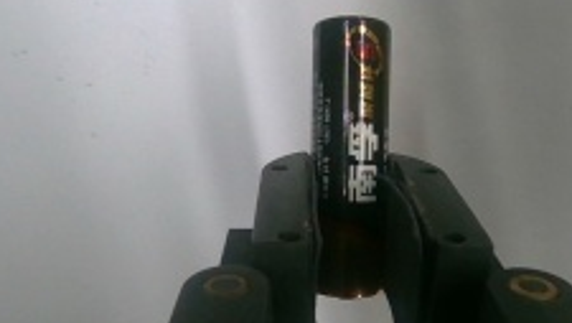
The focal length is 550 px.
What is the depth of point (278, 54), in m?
0.156
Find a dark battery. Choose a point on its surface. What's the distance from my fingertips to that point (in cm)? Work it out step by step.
Where the fingertips would meet: at (347, 220), depth ≈ 11.2 cm
Dark battery: at (352, 39), depth ≈ 8.0 cm
Forward = object depth - fingertip depth = 8.0 - 11.2 = -3.2 cm
Right of the fingertips ≈ -0.2 cm
Down from the fingertips ≈ -2.8 cm
Total distance = √(forward² + right² + down²) = √((-3.2)² + (-0.2)² + (-2.8)²) = 4.3 cm
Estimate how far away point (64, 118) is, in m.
0.154
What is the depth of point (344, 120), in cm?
8.0
